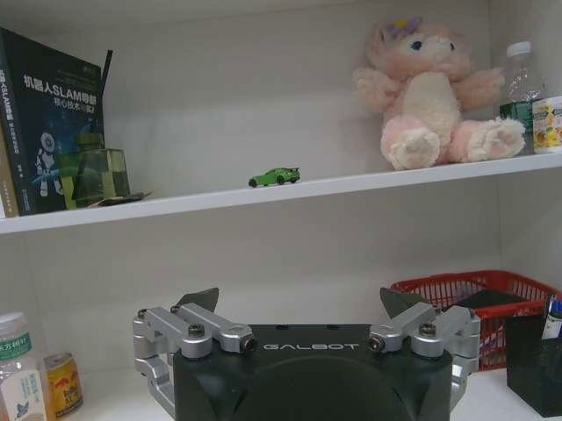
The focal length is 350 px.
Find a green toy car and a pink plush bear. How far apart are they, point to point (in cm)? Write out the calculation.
Green toy car: at (273, 177), depth ~ 50.7 cm
Pink plush bear: at (435, 96), depth ~ 55.1 cm
Difference in the image plane ~ 29.3 cm
Depth difference = 55.1 - 50.7 = 4.4 cm
Straight-line distance = sqrt(difference in the image plane**2 + depth difference**2) = sqrt(29.3**2 + 4.4**2) = 29.6 cm
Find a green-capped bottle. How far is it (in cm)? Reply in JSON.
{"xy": [15, 368], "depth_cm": 48.7}
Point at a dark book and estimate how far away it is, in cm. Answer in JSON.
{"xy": [58, 118], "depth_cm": 55.4}
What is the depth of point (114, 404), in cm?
60.1
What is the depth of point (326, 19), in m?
0.654
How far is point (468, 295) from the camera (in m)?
0.709
